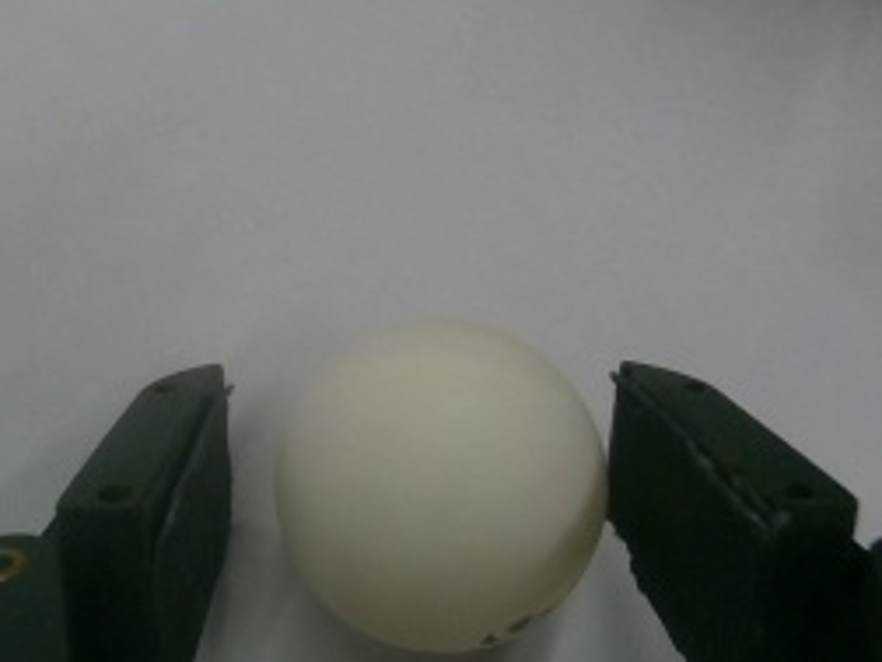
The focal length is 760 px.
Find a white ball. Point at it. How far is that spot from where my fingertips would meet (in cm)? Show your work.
Where the fingertips would meet: pixel (411, 425), depth ≈ 11.4 cm
White ball: pixel (442, 453), depth ≈ 8.4 cm
Forward = object depth − fingertip depth = 8.4 − 11.4 = -3.0 cm
Right of the fingertips ≈ 0.1 cm
Down from the fingertips ≈ 0.1 cm
Straight-line distance = √(forward² + right² + down²) = √((-3.0)² + 0.1² + 0.1²) = 3.0 cm
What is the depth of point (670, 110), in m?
0.181
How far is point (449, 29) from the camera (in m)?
0.181
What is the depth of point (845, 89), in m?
0.200
